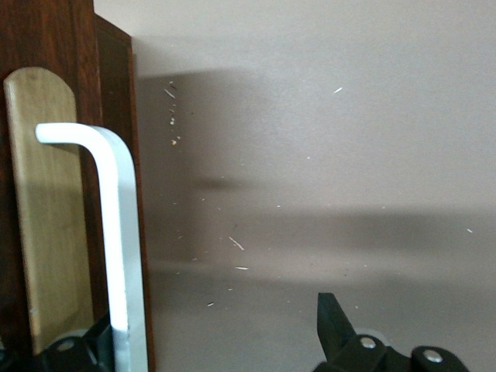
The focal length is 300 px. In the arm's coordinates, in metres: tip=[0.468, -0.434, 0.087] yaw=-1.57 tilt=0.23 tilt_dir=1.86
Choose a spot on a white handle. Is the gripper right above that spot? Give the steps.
White handle: pixel (120, 256)
Spot straight below the gripper: (263, 244)
Offset right in the image: about -0.025 m
Offset up in the image: about 0.046 m (measured in the arm's xy plane; from this camera angle, the point appears below the landing spot)
Image right, in the arm's axes = (cos(yaw), sin(yaw)) = (cos(-1.57), sin(-1.57)) = (0.001, -1.000)
Image up, in the arm's axes = (-sin(yaw), cos(yaw)) = (1.000, 0.001)
Move = offset right * image right + offset up * image up = -0.025 * (0.001, -1.000) + 0.046 * (1.000, 0.001) = (0.046, 0.025) m
Goal = tip + move = (0.468, -0.434) + (0.046, 0.025) = (0.514, -0.409) m
Length of the move = sqrt(0.046^2 + 0.025^2) = 0.052 m
Lined up (within 0.02 m)? 0.052 >= 0.02, so no
